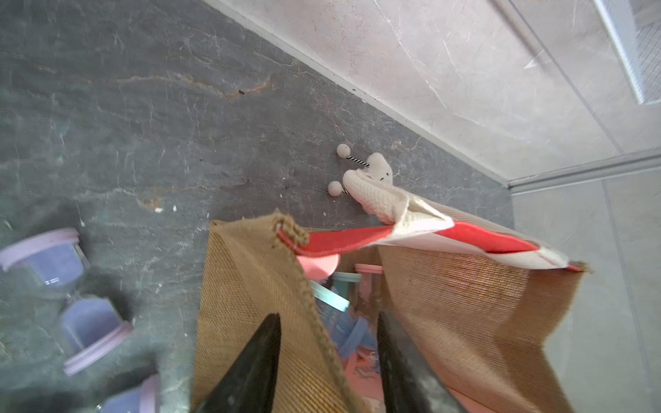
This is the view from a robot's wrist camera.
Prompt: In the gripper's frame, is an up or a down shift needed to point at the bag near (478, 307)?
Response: down

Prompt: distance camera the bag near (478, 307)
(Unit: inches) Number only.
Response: 7.5

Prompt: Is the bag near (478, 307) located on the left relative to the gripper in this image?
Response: no

